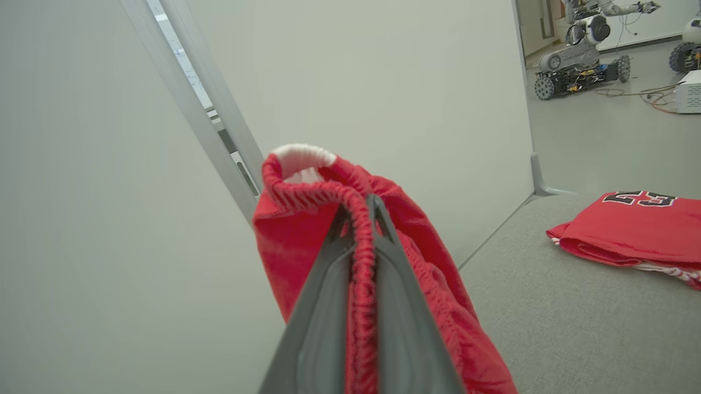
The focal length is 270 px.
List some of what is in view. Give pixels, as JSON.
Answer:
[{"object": "red shorts", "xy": [438, 295]}]

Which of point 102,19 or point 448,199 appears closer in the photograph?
point 102,19

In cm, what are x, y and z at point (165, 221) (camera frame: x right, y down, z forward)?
(-31.5, 5.8, 44.8)

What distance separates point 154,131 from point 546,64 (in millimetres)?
2690

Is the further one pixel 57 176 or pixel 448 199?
pixel 448 199

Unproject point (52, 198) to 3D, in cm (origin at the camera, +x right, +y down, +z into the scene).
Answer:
(-43.5, 1.6, 36.6)

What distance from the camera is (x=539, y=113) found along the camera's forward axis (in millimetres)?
2109

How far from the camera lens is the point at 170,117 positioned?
0.433 metres

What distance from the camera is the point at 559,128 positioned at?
1.758m

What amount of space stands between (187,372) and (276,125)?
0.513 m

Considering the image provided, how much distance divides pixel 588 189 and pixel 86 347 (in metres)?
1.675

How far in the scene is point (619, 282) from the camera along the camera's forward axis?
0.352 m

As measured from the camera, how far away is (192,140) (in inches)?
17.87

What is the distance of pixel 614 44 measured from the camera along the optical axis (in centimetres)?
216.2

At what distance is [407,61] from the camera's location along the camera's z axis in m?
0.667

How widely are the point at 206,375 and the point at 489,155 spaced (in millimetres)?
984

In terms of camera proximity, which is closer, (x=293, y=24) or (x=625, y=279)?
(x=625, y=279)

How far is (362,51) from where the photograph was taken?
0.599 meters
